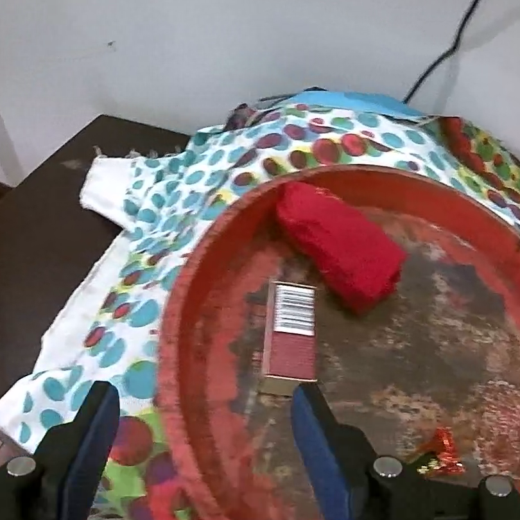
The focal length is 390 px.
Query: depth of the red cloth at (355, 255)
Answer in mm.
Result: About 232 mm.
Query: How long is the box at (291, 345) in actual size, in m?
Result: 0.066 m.
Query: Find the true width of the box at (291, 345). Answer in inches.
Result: Around 1.2 in, I'd say.
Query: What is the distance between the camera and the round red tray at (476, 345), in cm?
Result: About 24.1 cm from the camera.
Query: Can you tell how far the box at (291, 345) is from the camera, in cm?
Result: The camera is 21.3 cm from the box at (291, 345).
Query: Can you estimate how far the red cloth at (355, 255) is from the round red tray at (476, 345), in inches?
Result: Just about 5.0 in.
